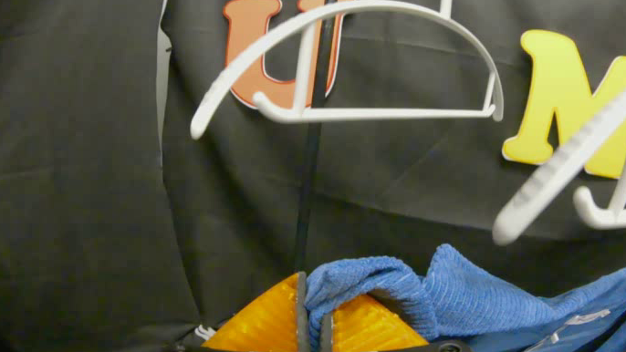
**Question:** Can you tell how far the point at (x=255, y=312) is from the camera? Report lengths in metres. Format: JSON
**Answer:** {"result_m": 0.105}

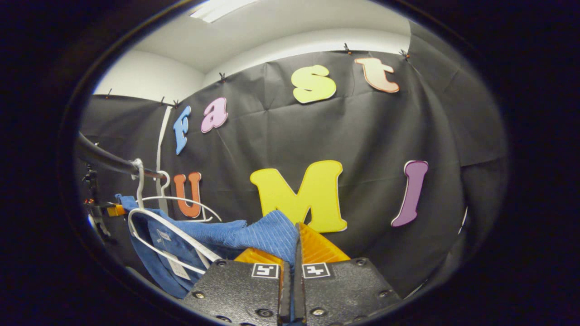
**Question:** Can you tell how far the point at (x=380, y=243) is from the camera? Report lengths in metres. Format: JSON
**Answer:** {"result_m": 0.401}

